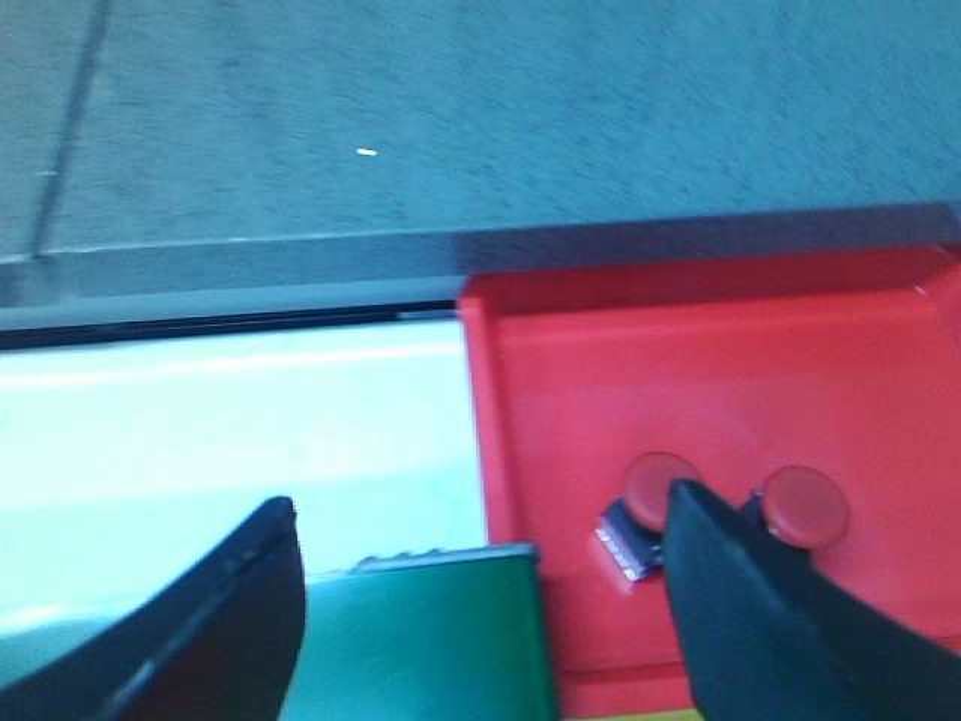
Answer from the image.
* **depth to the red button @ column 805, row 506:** 32.7 centimeters
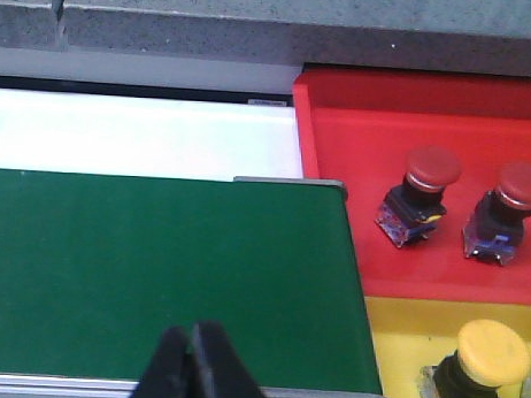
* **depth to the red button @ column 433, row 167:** 39.8 centimeters
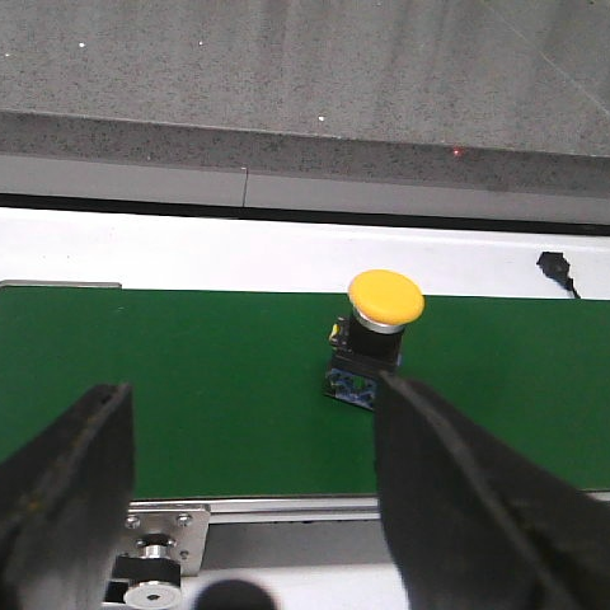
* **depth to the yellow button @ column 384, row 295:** 32.4 centimeters
